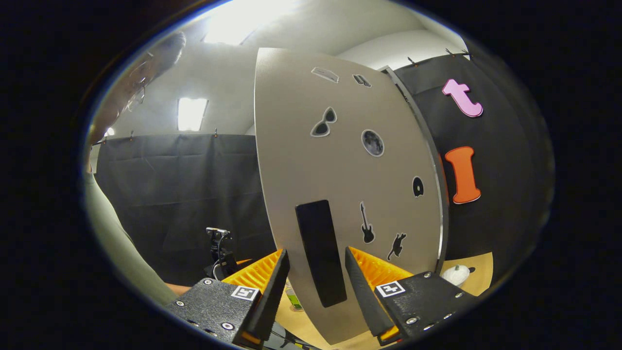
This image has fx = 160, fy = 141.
- more remote of the spot at column 203, row 258 and the spot at column 422, row 101: the spot at column 203, row 258
- true distance the spot at column 435, row 125 to the spot at column 203, row 258: 159.3 centimetres
- the spot at column 242, row 245–the spot at column 422, row 101 distance: 149.0 centimetres
- the spot at column 435, row 125 z distance from camera: 49.2 centimetres
- nearest to cam (the spot at column 200, row 250|the spot at column 242, row 245): the spot at column 200, row 250
- the spot at column 406, row 79 vs the spot at column 240, row 241 nearer camera: the spot at column 406, row 79
- 3D distance between the spot at column 406, row 79 and the spot at column 200, row 250: 170.0 centimetres
